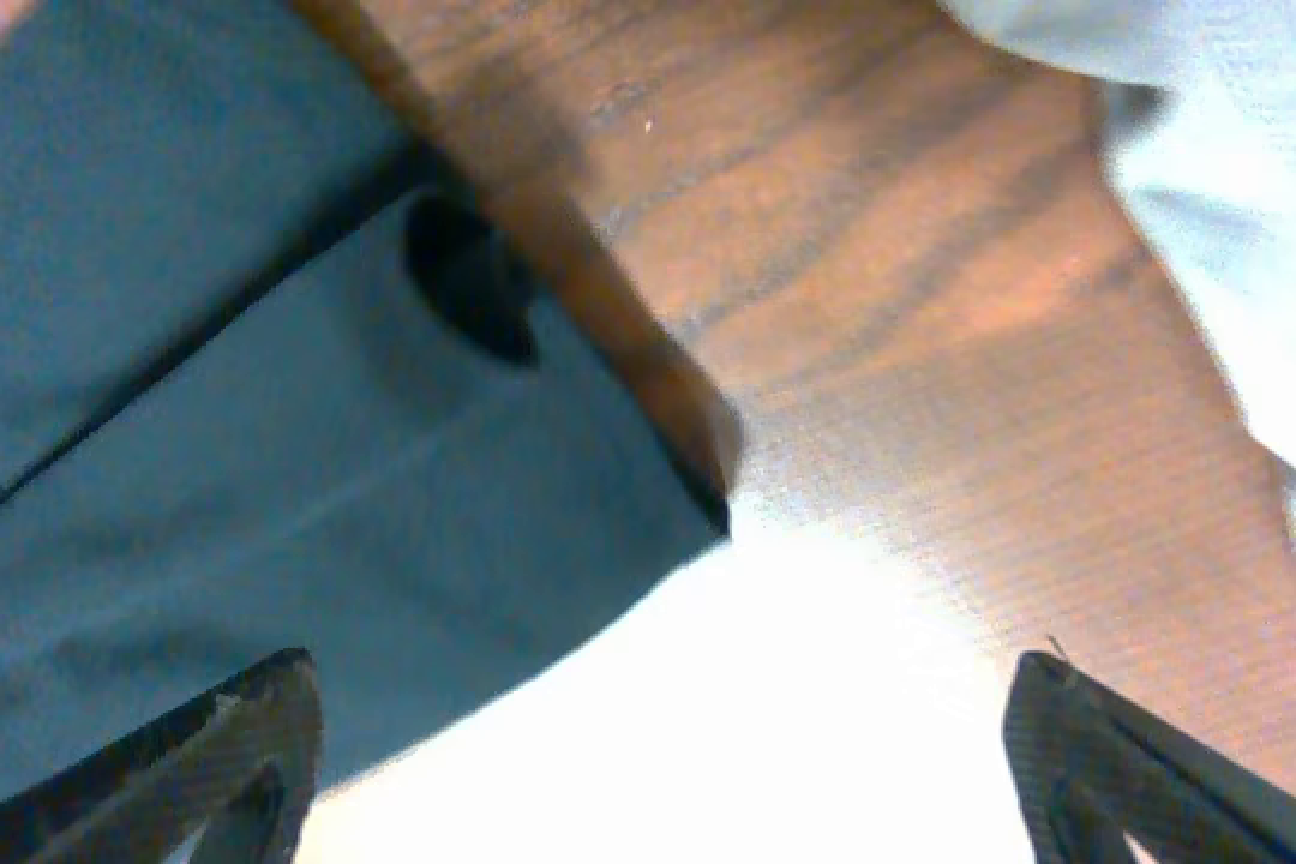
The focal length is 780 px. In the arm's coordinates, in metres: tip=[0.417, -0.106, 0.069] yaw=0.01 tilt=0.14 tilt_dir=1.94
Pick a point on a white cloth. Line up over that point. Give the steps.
White cloth: at (1273, 94)
Spot straight below the gripper: (679, 484)
Offset right in the picture ≈ 0.095 m
Offset up in the picture ≈ 0.077 m
Picture right, in the arm's axes = (cos(yaw), sin(yaw)) = (cos(0.01), sin(0.01)) = (1.000, 0.010)
Picture up, in the arm's axes = (-sin(yaw), cos(yaw)) = (-0.010, 1.000)
Move = offset right × picture right + offset up × picture up = 0.095 × (1.000, 0.010) + 0.077 × (-0.010, 1.000) = (0.094, 0.078) m
New position = tip + move = (0.417, -0.106) + (0.094, 0.078) = (0.511, -0.028) m
Length of the move = √(0.094² + 0.078²) = 0.122 m
Lined up before the move (within 0.02 m)? 0.122 ≥ 0.02, so no
